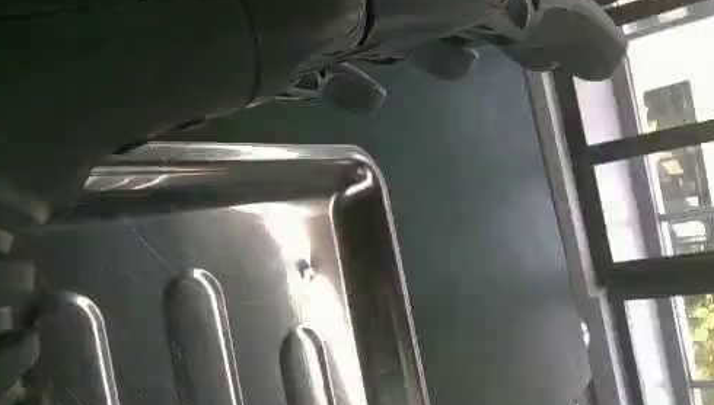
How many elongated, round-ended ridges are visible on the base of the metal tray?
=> Three ridges.
What is the distance between the camera and pixel x=302, y=245?
=> 26.3 centimetres
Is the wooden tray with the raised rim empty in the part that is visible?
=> The visible part of the tray appears empty, but the tray is made of shiny metal rather than wood.
Pixel x=620, y=217 vs the steel tray @ x=233, y=363: is the first one nearer the camera? Reply YES or NO.
=> NO
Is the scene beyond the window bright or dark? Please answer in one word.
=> Bright.
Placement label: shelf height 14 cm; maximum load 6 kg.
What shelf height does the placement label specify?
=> The placement label specifies a shelf height of 14 cm.
Would you say pixel x=121, y=389 lies more than 30 centimetres from where the camera is? Reply YES or NO.
=> NO
